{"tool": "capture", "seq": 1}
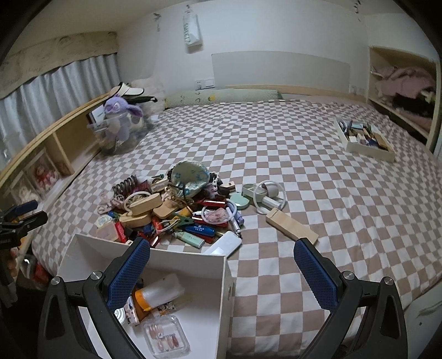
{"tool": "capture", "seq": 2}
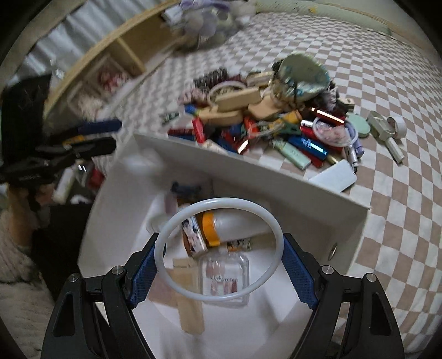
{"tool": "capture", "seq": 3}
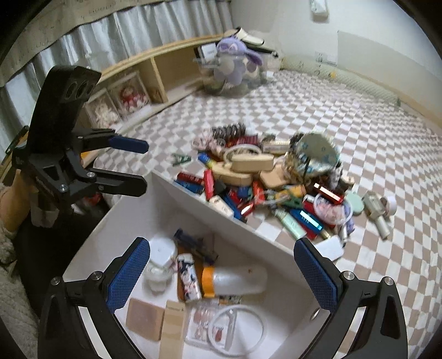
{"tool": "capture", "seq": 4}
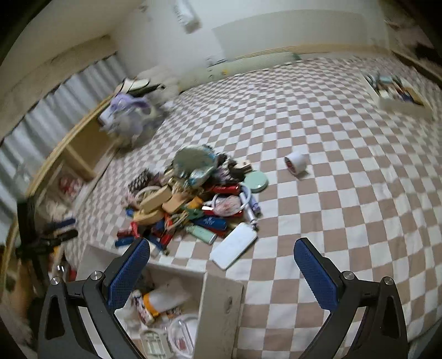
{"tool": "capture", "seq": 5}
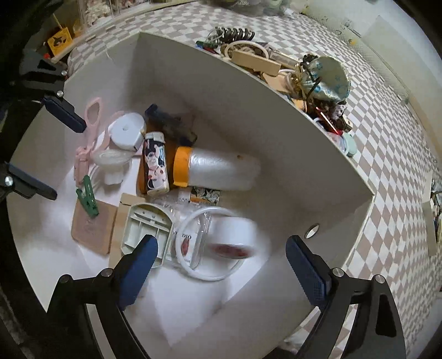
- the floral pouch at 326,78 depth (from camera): 20.6 cm.
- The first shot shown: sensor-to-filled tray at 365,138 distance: 52.6 cm.
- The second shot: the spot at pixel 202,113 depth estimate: 32.8 cm.
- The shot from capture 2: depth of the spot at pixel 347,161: 20.8 cm.
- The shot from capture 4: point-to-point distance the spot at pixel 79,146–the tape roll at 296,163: 109.9 cm.
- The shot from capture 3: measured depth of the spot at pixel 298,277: 17.9 cm.
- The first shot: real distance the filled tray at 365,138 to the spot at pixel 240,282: 75.1 cm.
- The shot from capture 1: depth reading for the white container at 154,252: 22.5 cm.
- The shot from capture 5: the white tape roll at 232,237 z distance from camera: 14.0 cm.
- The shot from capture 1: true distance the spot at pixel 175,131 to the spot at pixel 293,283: 87.4 cm.
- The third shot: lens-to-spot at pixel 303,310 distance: 17.9 cm.
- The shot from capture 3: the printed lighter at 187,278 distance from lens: 22.5 cm.
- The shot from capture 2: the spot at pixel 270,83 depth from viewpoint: 23.9 cm.
